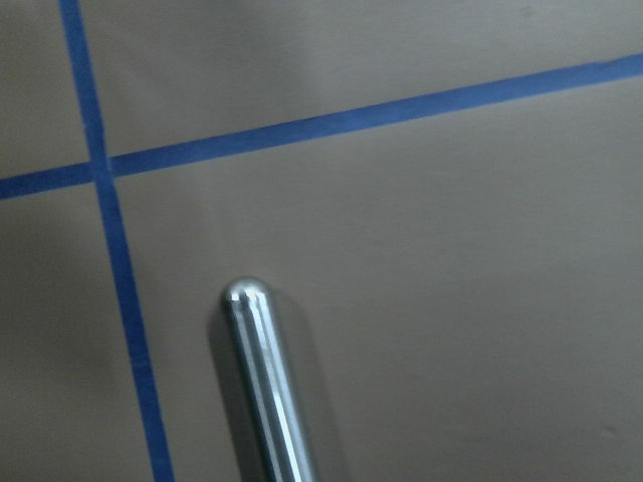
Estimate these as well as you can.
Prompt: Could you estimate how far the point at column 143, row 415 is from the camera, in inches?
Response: 8.1 in

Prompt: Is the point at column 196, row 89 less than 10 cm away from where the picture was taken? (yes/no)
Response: no

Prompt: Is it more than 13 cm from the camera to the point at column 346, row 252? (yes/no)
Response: yes

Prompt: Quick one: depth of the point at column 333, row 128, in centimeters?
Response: 20.2 cm

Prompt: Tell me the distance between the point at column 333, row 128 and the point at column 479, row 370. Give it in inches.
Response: 4.8 in

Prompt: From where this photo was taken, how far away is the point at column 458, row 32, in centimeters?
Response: 19.9 cm

